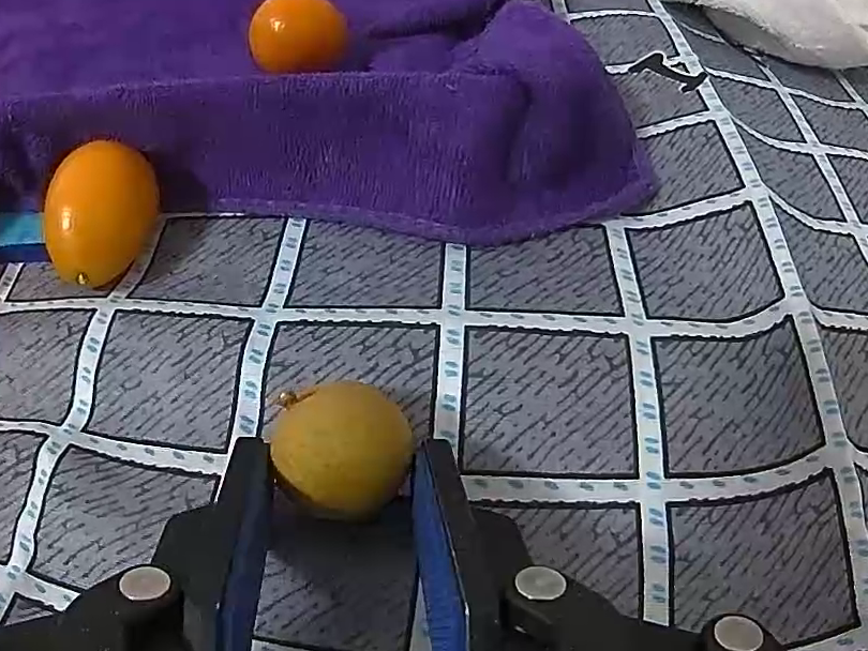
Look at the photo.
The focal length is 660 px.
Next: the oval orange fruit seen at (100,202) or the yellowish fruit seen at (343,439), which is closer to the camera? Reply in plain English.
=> The yellowish fruit sits closer.
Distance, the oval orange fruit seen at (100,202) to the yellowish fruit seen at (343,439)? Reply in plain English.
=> Looks like 3.7 inches.
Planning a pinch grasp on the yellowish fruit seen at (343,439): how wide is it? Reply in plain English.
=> Probably around 1.0 inches.
